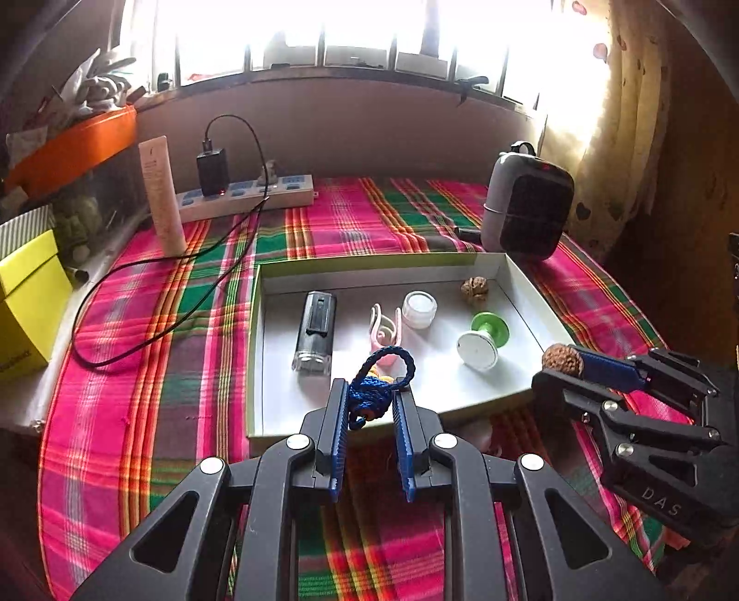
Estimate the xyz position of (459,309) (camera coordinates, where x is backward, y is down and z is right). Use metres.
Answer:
(-0.251, -0.004, 0.082)

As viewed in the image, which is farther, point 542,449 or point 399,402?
point 542,449

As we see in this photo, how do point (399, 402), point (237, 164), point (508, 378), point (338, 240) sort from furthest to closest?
point (237, 164), point (338, 240), point (508, 378), point (399, 402)

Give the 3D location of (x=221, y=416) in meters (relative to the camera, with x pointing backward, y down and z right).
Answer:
(-0.164, 0.068, -0.099)

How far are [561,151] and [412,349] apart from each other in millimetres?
713

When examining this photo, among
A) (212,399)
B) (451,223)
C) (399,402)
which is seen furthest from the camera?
(451,223)

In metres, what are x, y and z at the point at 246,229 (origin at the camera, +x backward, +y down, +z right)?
(-0.330, -0.108, -0.158)

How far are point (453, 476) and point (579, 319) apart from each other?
298 millimetres

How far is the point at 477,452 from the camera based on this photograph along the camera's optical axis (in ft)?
0.234

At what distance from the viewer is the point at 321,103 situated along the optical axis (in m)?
0.417

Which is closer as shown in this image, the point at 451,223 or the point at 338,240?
the point at 338,240

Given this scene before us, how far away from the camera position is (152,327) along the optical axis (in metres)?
0.206

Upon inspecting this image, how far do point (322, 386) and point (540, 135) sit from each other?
76.4cm

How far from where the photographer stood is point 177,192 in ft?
1.416

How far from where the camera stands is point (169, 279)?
0.252 metres

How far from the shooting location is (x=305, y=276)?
239 millimetres

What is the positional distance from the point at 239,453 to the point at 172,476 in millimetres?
53

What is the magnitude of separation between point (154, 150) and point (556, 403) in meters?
0.397

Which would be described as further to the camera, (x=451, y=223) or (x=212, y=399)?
(x=451, y=223)

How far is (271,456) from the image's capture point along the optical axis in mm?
71

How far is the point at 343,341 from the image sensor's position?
0.707 feet

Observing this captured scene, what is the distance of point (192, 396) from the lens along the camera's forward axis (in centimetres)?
16.9

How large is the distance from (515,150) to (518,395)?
30.0 centimetres
